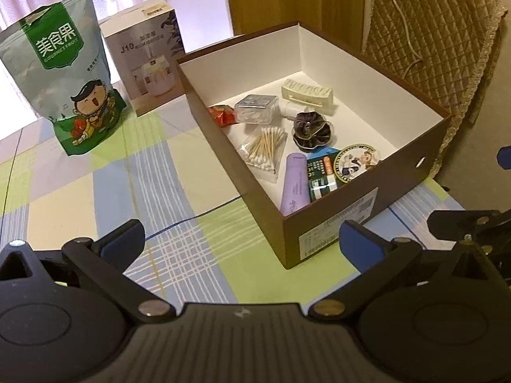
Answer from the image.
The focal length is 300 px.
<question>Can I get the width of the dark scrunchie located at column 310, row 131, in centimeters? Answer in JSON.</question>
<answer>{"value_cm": 5.8}</answer>
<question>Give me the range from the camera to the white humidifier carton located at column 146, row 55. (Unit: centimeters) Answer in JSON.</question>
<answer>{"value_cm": 48.4}</answer>
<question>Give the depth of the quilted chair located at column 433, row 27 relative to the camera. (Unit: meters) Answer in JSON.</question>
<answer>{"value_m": 0.605}</answer>
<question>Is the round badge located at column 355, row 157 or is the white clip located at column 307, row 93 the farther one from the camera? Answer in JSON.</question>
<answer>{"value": "white clip"}</answer>
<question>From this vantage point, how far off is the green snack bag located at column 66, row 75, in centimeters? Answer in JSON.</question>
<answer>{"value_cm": 41.5}</answer>
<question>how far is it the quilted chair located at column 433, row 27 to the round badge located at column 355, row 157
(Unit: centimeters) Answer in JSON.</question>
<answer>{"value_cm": 52.1}</answer>
